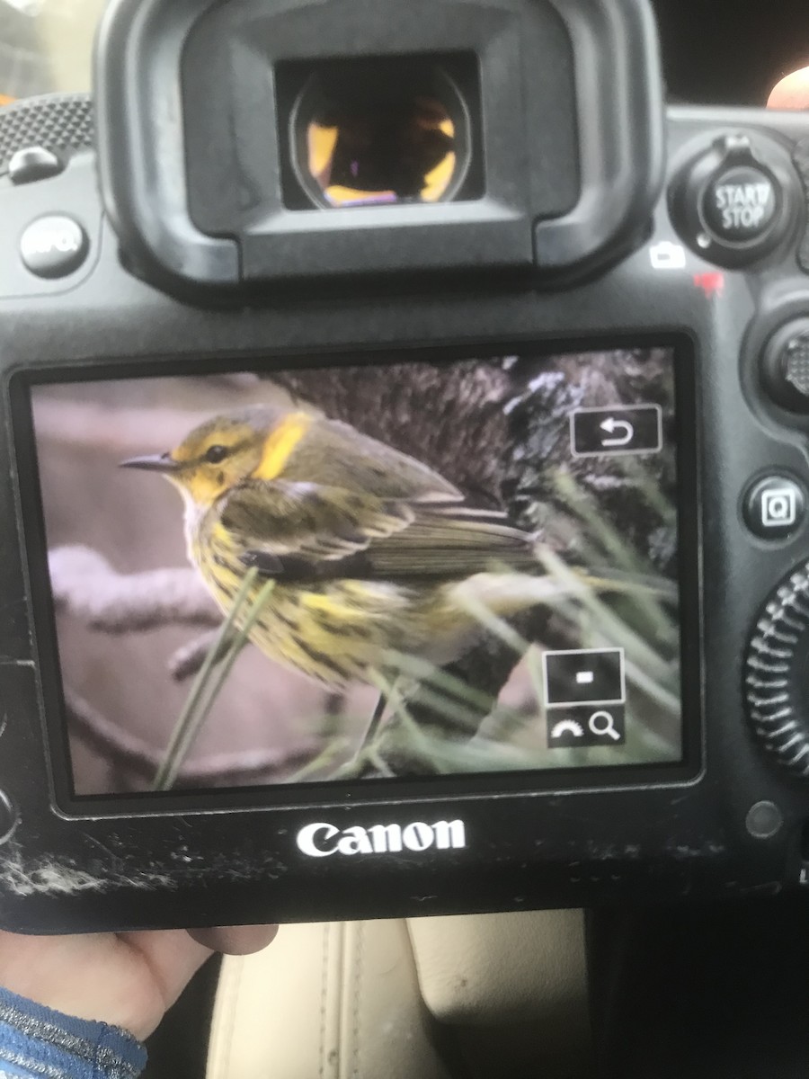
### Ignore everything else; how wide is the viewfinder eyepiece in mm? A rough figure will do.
Around 20 millimetres.

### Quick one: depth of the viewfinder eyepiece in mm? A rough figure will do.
Around 172 millimetres.

